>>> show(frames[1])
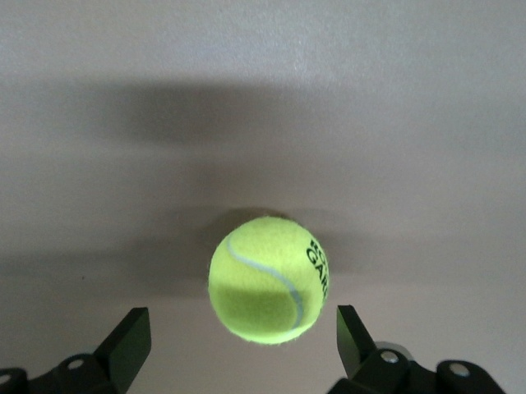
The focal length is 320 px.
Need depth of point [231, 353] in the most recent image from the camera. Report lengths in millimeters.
232 mm
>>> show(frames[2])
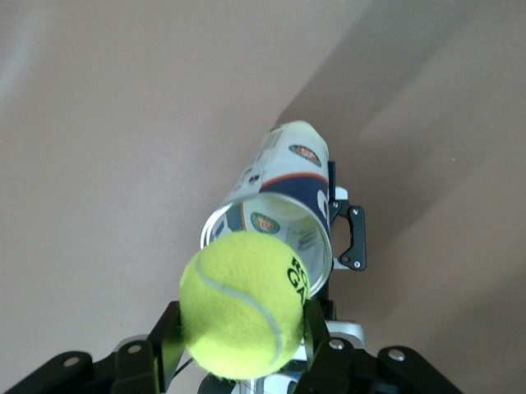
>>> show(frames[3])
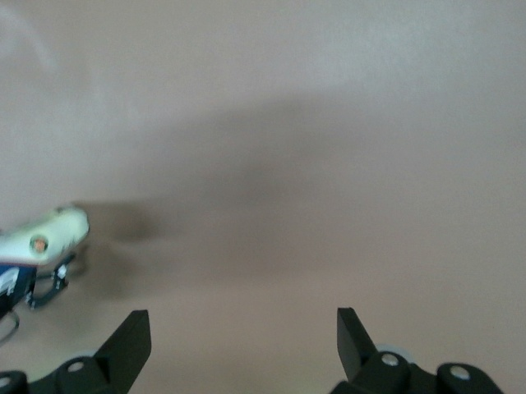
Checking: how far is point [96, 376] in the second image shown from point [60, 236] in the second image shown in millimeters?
410 mm
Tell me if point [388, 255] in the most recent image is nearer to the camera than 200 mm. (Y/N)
N
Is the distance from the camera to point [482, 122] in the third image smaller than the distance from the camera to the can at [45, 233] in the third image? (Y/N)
Y
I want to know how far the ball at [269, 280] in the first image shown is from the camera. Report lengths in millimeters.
146 mm
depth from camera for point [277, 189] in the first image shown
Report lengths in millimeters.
190 mm
